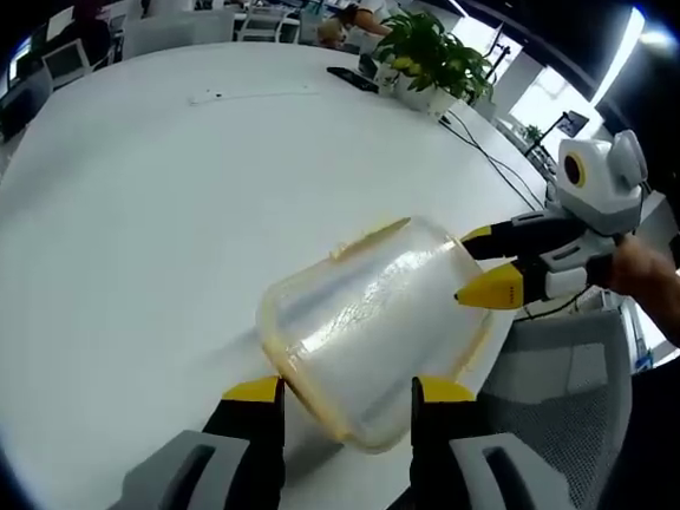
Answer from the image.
Going by depth from the camera, is the potted plant at (x=431, y=60) the nearer one relative to the point at (x=176, y=268)? Reply YES or NO. NO
Going by depth from the camera, is the white table at (x=142, y=220) the nearer one relative to the dark phone at (x=352, y=80)? Reply YES or NO. YES
Going by depth from the camera, is the point at (x=163, y=422) the nearer one relative to the point at (x=422, y=169)? Reply YES or NO. YES
Going by depth from the camera, is the point at (x=350, y=169) the nearer one relative to the point at (x=200, y=386)? Reply YES or NO. NO
Going by depth from the camera, is the point at (x=376, y=473) the nearer one relative to the point at (x=278, y=106)? Reply YES or NO. YES
What distance separates the dark phone at (x=352, y=80) from the white table at (x=142, y=220)? Round it. 67 cm
Distance between the point at (x=422, y=169) and the potted plant at (x=431, y=60) please
Round it. 42 cm
